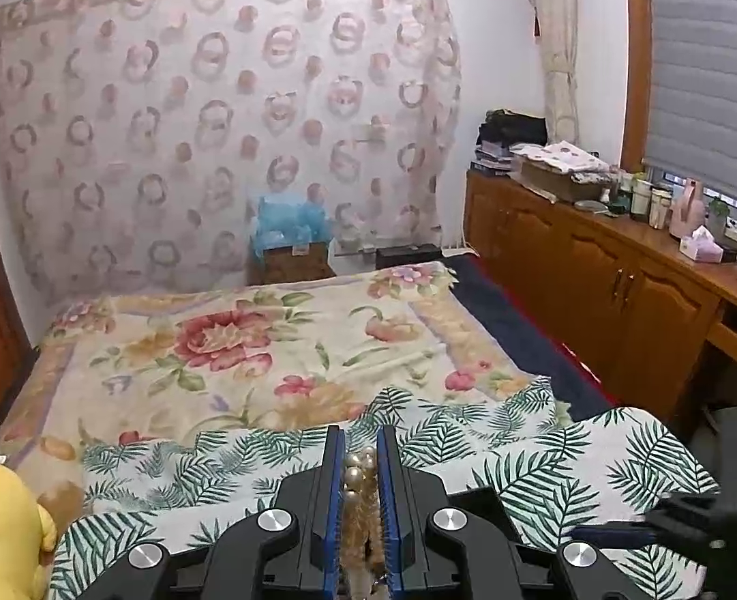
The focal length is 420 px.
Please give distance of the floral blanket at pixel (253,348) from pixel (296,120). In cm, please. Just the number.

124.8

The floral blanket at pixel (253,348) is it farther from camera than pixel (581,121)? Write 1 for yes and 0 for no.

0

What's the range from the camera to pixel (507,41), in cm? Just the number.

191.5

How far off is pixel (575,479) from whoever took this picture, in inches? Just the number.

14.2

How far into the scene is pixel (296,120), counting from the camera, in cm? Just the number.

183.8

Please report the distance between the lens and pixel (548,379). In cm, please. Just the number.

88.4

